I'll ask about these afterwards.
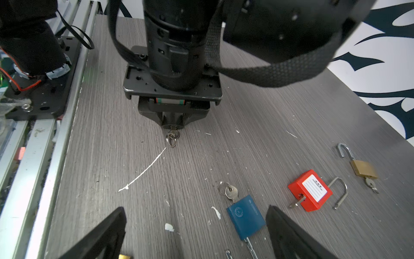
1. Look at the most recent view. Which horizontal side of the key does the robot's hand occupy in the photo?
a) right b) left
b
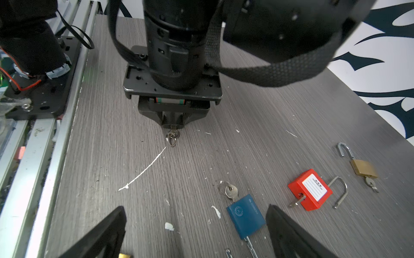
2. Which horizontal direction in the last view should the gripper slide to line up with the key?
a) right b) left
a
